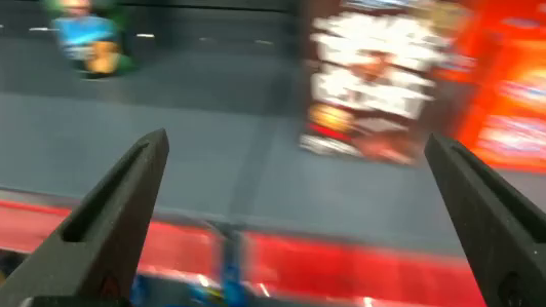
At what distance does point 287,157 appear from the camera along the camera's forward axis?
271 millimetres

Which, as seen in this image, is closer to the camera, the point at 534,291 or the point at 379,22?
the point at 534,291

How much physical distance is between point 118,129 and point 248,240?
0.161 meters

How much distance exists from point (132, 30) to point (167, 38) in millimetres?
47

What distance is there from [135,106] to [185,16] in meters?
0.171

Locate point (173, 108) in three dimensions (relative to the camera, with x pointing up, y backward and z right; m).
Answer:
(0.043, -0.324, -0.095)

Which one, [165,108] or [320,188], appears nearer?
[320,188]

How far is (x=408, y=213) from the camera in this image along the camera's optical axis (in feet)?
0.762

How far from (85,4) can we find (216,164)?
0.661 ft

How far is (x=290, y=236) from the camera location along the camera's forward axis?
0.225 meters

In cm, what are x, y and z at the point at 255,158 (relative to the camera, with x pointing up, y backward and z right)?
(-0.4, -27.1, -1.4)

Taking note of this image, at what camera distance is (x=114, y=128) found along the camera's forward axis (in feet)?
0.982

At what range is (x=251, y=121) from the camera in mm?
307

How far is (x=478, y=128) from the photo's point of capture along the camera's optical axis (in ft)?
0.792

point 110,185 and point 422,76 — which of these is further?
point 422,76

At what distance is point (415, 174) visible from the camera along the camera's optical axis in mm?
255

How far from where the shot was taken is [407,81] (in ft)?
0.715
